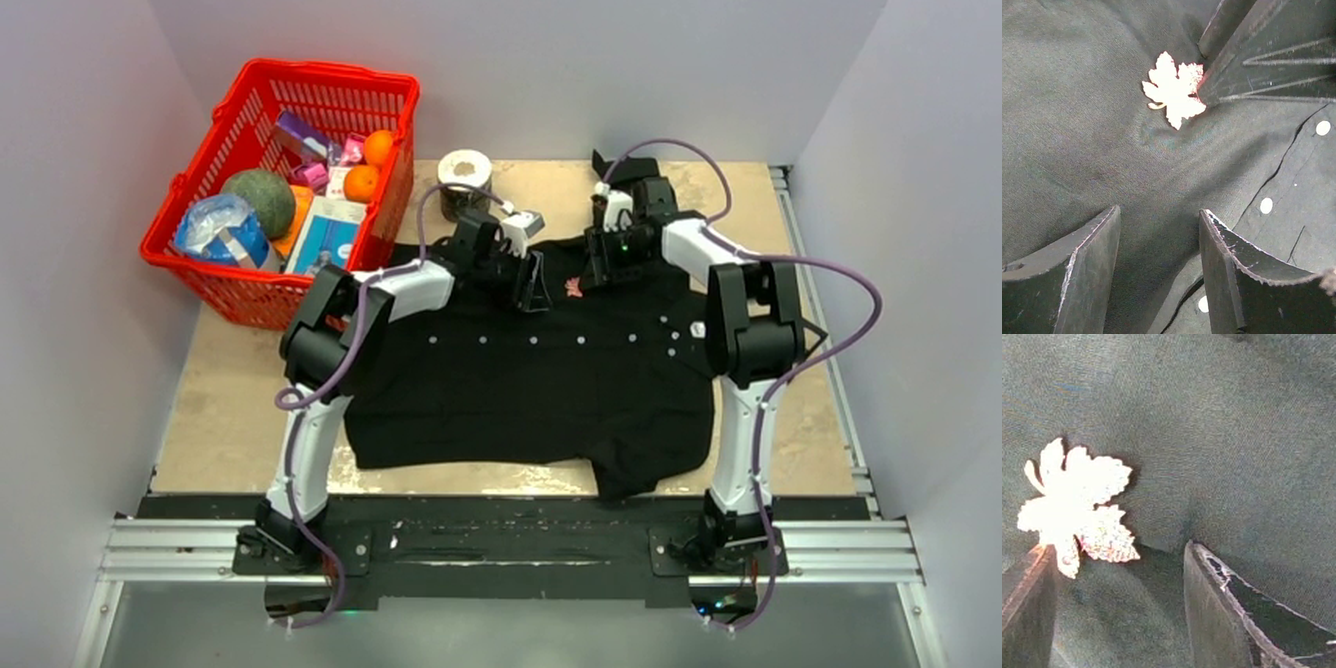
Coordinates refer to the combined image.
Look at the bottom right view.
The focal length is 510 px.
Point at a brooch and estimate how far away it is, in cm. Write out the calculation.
Pixel: (1075, 508)
Edge pixels: (1071, 448), (1080, 566)
Size in the image = √((1080 − 1071)² + (566 − 448)²) = 118 px
Real size ≈ 3.8 cm
Depth = focal length × real size / size in the image = 510 × 3.8 / 118 = 16.4 cm
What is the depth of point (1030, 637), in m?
0.105
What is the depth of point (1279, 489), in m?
0.130
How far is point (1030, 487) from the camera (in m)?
0.161
